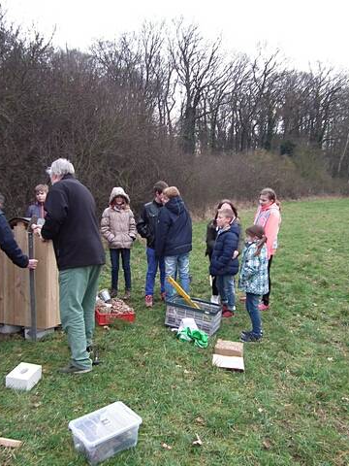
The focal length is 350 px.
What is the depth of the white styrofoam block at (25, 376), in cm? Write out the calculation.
Opposite edges: (5, 376), (41, 376)
Physical size: about 34.0 cm
Size in pixels = 41 - 5 = 36 px
Depth = focal length * physical size / size in pixels = 350 * 34.0 / 36 = 330.6 cm
